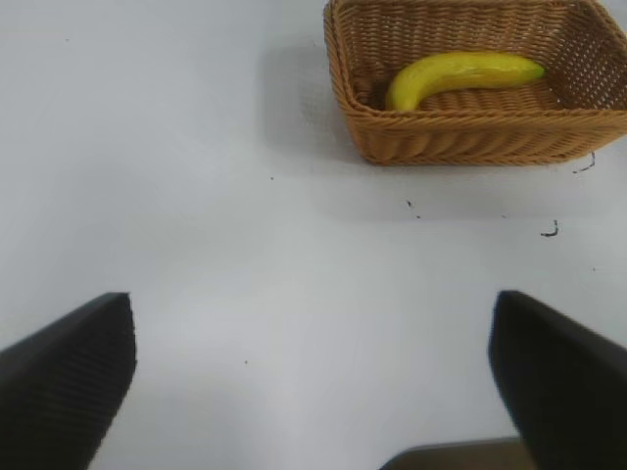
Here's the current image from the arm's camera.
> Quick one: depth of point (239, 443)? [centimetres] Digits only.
27.5
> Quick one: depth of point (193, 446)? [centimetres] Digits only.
27.1
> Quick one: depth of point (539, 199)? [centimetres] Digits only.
39.0
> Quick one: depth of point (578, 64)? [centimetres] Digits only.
43.4
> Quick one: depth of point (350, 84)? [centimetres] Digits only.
35.0
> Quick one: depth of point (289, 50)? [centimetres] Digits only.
48.1
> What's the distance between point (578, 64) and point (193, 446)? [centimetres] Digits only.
41.6
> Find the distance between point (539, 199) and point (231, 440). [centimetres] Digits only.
28.0
